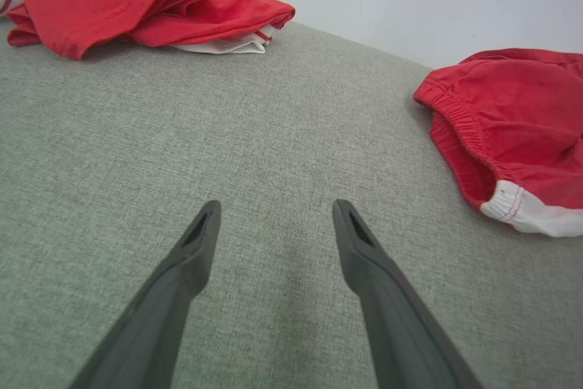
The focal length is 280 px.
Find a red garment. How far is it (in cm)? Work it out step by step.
Location: (159, 14)
Endpoints: (12, 20), (288, 20)
Apparent span = 288 - 12 = 276 px
Physical span ≈ 20.3 cm
Distance from the camera = focal length * physical span / apparent span = 280 * 20.3 / 276 = 20.6 cm
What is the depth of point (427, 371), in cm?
5.1
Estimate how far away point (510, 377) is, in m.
0.12
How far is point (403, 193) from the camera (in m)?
0.17
